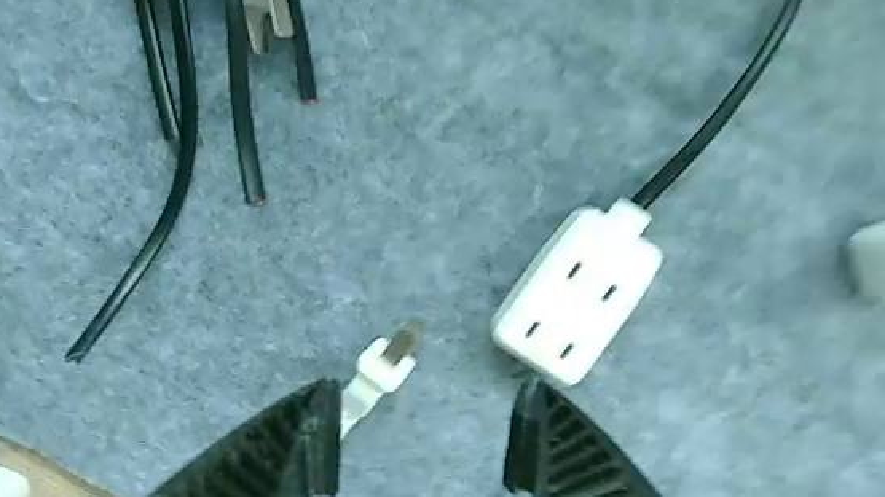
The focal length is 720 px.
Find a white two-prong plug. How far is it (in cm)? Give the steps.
Position in the image: (386, 362)
Endpoints: (359, 358), (392, 392)
Apparent size = √((392 - 359)² + (392 - 358)²) = 47 px
Actual size ≈ 1.4 cm
Distance = focal length · actual size / apparent size = 720 · 1.4 / 47 = 21.4 cm
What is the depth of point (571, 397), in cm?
22.9
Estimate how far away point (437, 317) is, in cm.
23.3
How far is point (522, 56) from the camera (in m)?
0.226
